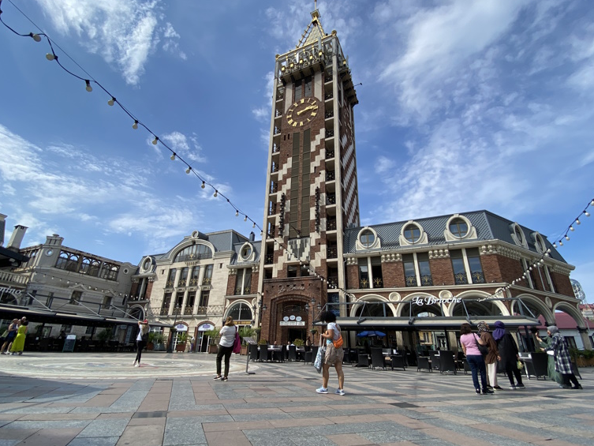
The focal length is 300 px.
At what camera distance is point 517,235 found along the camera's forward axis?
24.5 meters

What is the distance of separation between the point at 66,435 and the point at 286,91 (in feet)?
124

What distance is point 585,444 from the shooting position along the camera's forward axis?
11.4 feet

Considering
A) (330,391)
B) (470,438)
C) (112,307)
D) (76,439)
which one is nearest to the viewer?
(76,439)

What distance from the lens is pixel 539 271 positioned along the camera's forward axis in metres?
25.0

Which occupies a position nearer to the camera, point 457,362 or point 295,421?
point 295,421

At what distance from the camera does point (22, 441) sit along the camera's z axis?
2.75 m

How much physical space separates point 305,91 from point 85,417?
3595cm

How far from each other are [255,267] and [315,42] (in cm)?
2817

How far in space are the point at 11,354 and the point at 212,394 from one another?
1477 centimetres

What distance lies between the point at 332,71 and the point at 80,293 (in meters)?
37.6

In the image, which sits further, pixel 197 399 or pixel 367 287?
pixel 367 287

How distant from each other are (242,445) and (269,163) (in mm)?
31636

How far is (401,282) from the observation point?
23.6 m

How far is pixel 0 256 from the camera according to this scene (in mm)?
7383

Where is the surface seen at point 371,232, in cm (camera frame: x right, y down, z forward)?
(650, 81, 2662)

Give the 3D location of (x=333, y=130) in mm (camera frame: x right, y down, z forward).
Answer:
(3799, -9671, 31781)

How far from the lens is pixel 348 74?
3519 cm

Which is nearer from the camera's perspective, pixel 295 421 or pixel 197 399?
pixel 295 421

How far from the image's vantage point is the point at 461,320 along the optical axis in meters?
15.6

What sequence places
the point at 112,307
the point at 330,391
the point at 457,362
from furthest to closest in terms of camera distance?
the point at 112,307
the point at 457,362
the point at 330,391

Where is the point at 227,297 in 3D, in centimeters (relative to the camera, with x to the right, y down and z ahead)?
(-712, 767, 3099)

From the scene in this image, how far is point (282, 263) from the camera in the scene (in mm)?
28389
